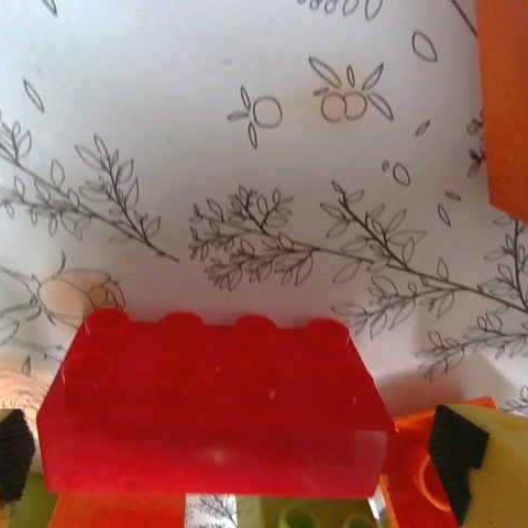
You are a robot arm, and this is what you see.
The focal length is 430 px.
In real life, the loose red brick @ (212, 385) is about 62 mm long.
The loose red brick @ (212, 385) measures 35 mm across.
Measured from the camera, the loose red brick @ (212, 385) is 79 mm away.
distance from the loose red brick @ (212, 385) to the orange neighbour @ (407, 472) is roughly 58 mm
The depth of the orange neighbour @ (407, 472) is 102 mm.
